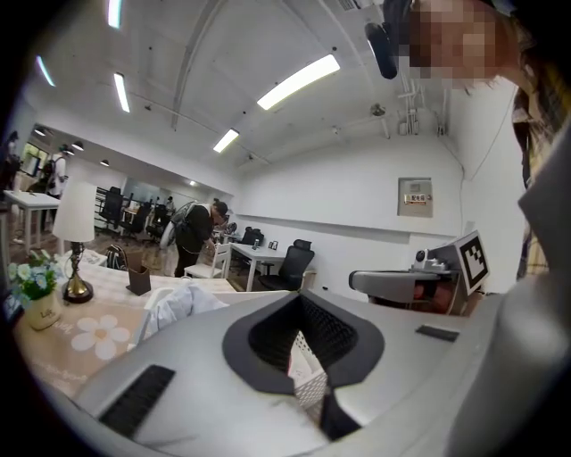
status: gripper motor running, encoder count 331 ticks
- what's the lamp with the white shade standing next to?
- it's next to a potted plant with flowers.
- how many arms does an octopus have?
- an octopus has eight arms.
- Checking: how far is point x=361, y=236 from my camera right now, in feet? Return JSON.
- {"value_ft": 6.2}
- Could you estimate how far point x=366, y=243 is from the camera, in feet? Return JSON.
- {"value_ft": 6.0}
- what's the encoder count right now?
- the encoder count is 331 ticks.
- Which is closer to where the photo was taken from, point x=379, y=124 or the point @ x=183, y=302? Return JSON.
- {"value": "point @ x=183, y=302"}
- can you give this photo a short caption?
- a fisheye view of a bright white workspace with desks, office chairs and people around.
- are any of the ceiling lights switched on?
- yes, several of the long ceiling lights are glowing.
